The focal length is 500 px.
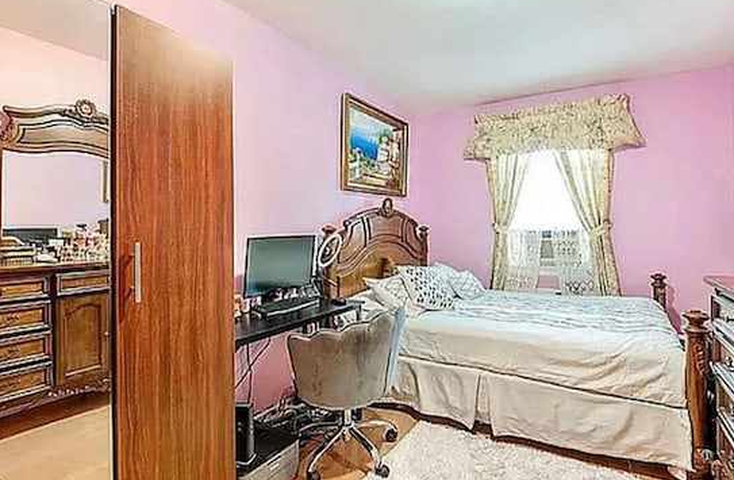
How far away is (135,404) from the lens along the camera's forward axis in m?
1.60

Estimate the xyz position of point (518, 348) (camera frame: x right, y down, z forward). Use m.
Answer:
(0.87, 0.62, 2.82)

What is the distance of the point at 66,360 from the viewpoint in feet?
6.22

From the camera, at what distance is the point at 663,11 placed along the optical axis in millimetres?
2806

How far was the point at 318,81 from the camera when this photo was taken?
11.9ft

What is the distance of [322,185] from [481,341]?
5.21 feet

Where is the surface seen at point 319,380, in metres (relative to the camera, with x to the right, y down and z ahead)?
(-0.23, 0.68, 2.42)

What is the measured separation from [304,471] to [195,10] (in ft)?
7.89

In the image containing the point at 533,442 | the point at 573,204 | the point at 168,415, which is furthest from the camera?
the point at 573,204

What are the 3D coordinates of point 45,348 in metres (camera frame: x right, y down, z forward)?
(-1.20, 0.40, 1.91)

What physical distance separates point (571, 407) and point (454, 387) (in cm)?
69

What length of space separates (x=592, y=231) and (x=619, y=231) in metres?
0.24

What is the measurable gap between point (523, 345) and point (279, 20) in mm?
2396

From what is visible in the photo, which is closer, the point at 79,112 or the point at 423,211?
the point at 79,112

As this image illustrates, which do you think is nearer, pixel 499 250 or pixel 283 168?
pixel 283 168

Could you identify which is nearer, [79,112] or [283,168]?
[79,112]

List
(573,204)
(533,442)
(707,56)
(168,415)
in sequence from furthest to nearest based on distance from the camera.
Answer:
(573,204)
(707,56)
(533,442)
(168,415)

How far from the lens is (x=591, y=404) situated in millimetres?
2568

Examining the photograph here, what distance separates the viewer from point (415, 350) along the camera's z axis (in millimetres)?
3194

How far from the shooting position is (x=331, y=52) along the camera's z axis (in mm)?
3536

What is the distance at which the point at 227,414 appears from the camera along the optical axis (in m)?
1.98

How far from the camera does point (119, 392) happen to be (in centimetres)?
155

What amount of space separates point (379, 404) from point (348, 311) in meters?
0.79
